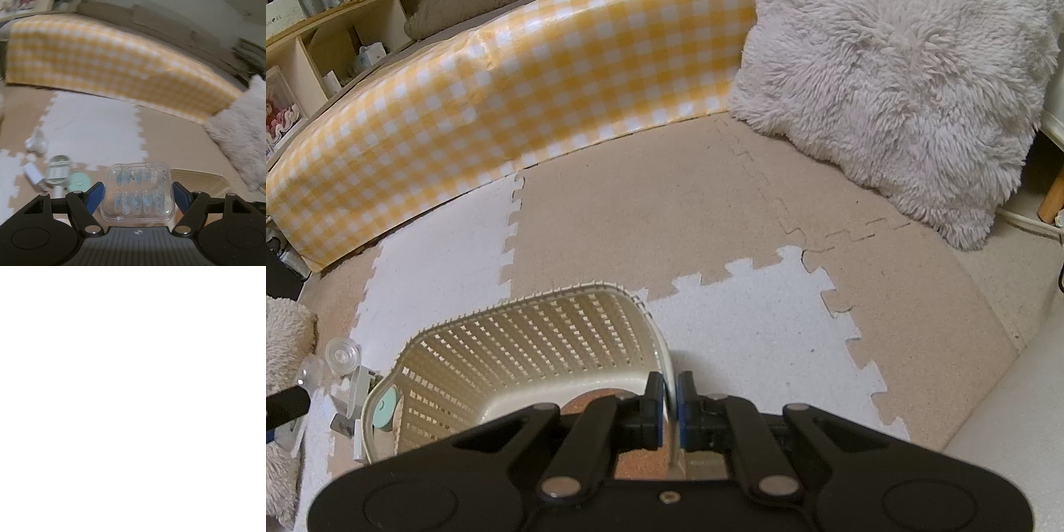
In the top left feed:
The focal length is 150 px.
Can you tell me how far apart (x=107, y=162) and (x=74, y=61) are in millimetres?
324

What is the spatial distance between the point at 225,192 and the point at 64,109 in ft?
1.592

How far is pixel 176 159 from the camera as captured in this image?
423 millimetres

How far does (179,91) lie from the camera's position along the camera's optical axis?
0.516 metres

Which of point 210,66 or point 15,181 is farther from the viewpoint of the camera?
point 210,66

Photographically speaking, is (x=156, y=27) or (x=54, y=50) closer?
(x=54, y=50)

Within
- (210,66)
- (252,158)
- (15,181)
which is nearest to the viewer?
(15,181)

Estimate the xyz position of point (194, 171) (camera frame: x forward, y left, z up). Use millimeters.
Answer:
(268, -116, -72)

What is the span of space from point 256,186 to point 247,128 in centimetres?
23.7

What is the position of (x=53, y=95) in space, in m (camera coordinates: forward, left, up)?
(0.450, 0.265, 0.131)

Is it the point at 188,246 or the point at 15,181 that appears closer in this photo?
the point at 188,246

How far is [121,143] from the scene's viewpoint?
1.306ft

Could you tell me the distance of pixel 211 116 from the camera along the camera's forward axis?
62.2 cm

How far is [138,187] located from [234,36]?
2.462 m

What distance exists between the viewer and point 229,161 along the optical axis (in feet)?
1.724

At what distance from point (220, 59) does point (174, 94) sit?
148.5 centimetres

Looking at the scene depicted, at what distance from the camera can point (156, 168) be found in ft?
0.462

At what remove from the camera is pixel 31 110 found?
37.1 centimetres

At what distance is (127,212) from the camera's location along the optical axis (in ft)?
0.377

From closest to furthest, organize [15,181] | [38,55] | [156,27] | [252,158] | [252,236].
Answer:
1. [252,236]
2. [15,181]
3. [38,55]
4. [252,158]
5. [156,27]

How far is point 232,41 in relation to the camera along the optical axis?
155.0 cm

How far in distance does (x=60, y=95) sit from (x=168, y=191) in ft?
1.528

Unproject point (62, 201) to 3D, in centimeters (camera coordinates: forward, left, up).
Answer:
(8.7, 4.8, -4.5)
